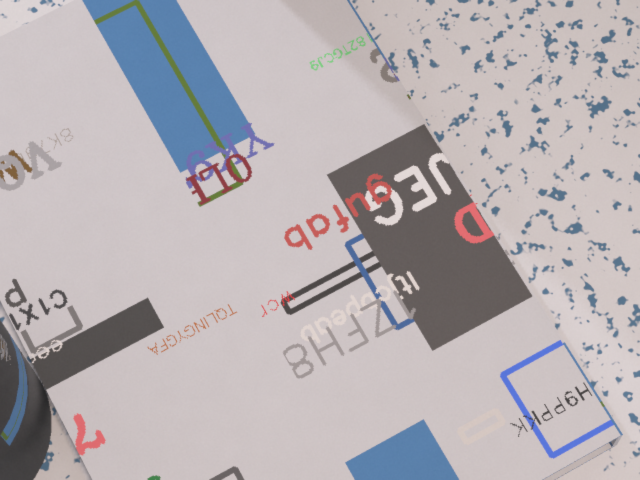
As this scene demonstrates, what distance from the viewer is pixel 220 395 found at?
53.7 cm

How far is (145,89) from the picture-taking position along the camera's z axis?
1.880 ft

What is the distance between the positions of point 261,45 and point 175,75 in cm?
3.0

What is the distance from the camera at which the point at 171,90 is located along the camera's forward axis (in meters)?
0.57

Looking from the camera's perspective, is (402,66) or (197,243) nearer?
(197,243)

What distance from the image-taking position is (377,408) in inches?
21.04

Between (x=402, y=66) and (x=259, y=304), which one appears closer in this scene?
(x=259, y=304)

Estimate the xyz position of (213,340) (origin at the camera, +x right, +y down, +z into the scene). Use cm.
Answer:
(-3.3, 3.2, 54.3)

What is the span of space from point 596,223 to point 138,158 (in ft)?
0.50

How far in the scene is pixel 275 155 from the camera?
56.4 cm

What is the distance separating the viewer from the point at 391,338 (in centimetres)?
54.2

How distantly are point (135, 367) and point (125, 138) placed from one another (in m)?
0.08

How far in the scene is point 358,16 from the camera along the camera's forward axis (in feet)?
1.91

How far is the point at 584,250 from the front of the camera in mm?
566

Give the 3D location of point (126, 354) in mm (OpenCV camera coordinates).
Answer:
(-61, 36, 542)

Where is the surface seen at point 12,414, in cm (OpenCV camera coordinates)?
(-8.8, 5.0, 49.5)

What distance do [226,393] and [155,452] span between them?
0.093 feet

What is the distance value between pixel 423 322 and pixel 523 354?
1.29 inches

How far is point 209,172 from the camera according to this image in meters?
0.56

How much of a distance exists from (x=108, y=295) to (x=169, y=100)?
0.07 meters
